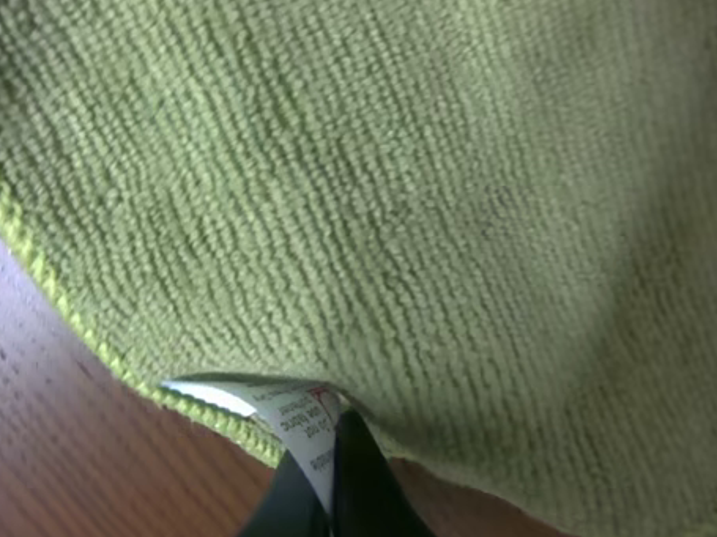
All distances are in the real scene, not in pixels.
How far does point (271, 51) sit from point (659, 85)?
63mm

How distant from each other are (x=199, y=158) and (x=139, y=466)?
0.077 meters

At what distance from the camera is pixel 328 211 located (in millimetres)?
77

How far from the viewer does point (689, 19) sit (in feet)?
0.279

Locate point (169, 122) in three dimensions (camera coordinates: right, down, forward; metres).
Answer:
(-0.027, -0.021, 0.071)

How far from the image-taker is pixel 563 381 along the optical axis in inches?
3.57

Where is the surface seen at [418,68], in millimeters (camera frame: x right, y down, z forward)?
(9, -30, 76)

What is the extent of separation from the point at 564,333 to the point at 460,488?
0.158ft

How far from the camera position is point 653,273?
9.1 centimetres

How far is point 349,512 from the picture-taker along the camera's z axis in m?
0.061

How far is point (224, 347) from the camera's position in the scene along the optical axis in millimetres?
80

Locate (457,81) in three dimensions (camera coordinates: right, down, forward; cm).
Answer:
(1.5, -2.8, 7.8)

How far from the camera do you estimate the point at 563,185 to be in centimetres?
8.5

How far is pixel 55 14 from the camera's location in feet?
0.215

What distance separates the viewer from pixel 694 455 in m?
0.099

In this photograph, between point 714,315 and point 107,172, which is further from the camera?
point 714,315

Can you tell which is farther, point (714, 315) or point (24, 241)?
point (714, 315)

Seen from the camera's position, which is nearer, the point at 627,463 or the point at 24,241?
the point at 24,241

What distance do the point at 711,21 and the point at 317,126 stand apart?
6.7cm

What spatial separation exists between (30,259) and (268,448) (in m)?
0.050

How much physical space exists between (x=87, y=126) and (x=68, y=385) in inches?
2.49
